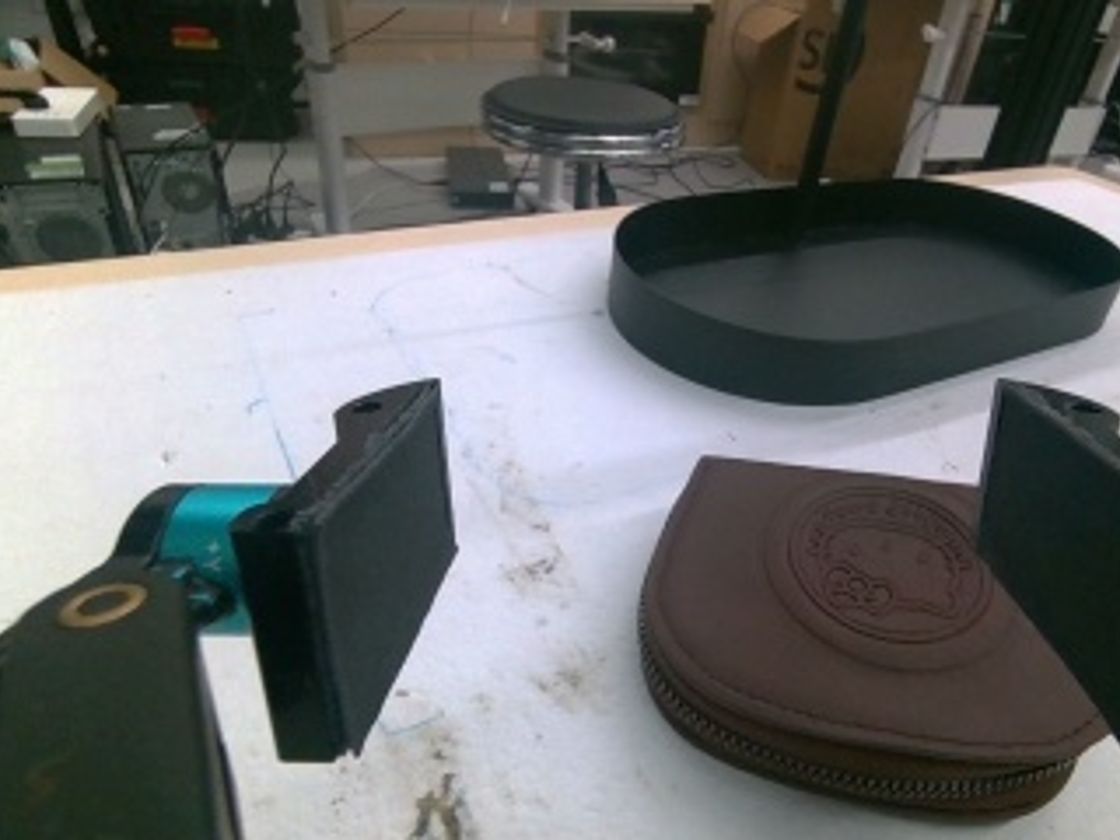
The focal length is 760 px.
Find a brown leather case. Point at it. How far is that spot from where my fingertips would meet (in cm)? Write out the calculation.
Where the fingertips would meet: pixel (712, 470), depth ≈ 11.4 cm
Brown leather case: pixel (852, 666), depth ≈ 16.3 cm
Ahead = object depth - fingertip depth = 16.3 - 11.4 = 4.9 cm
Right of the fingertips ≈ 3.4 cm
Down from the fingertips ≈ 4.6 cm
Distance = √(ahead² + right² + down²) = √(4.9² + 3.4² + 4.6²) = 7.5 cm
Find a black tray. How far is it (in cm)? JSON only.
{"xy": [834, 292], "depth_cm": 39.5}
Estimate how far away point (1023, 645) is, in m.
0.171
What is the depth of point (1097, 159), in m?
3.396
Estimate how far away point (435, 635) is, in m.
0.193
